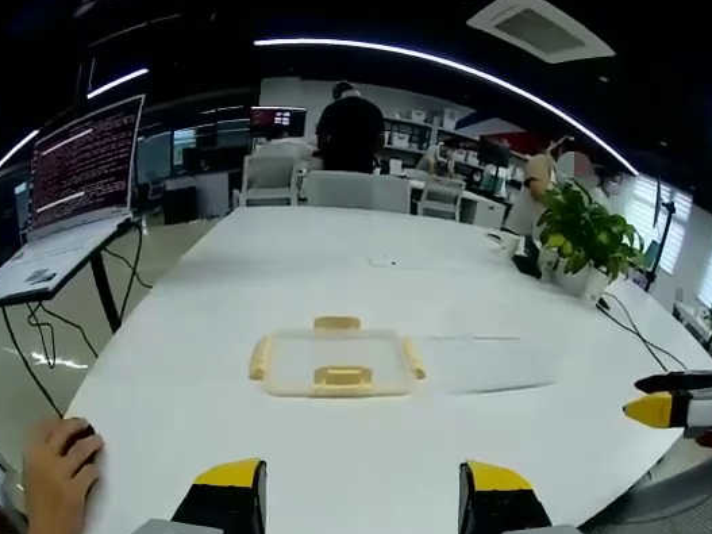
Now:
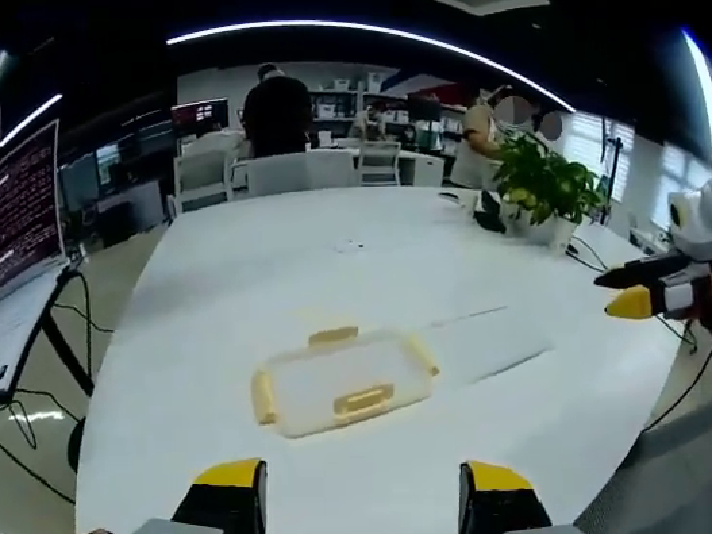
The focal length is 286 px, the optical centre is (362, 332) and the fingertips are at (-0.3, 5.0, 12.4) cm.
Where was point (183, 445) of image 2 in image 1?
[181, 383]
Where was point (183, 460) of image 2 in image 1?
[176, 399]
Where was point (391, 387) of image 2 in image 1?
[369, 371]
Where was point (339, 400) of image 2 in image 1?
[320, 370]
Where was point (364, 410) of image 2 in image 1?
[342, 387]
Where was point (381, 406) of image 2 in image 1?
[360, 388]
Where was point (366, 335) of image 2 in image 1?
[367, 331]
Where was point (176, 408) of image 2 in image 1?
[185, 354]
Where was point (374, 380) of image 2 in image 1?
[362, 368]
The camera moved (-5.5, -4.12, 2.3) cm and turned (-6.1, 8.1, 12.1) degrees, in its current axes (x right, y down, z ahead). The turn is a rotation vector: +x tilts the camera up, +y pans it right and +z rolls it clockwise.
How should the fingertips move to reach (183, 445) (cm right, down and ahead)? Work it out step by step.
Match in image 1: (181, 383)
Lens distortion: too large to triangulate
Depth ≈ 23.4 cm
Right of the camera ≈ -18.4 cm
Down from the camera ≈ 11.5 cm
From the fingertips = (right, down, depth) - fingertips = (-18.4, 11.5, 23.4) - (-0.3, 5.0, 12.4) = (-18.1, 6.5, 11.0) cm
Would the fingertips close on that exact spot? no
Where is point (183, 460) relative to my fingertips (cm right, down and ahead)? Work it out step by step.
Match in image 1: (176, 399)
Lens distortion: too large to triangulate
Depth ≈ 22.1 cm
Right of the camera ≈ -17.8 cm
Down from the camera ≈ 12.6 cm
From the fingertips = (right, down, depth) - fingertips = (-17.8, 12.6, 22.1) - (-0.3, 5.0, 12.4) = (-17.5, 7.6, 9.7) cm
Would the fingertips close on that exact spot? no
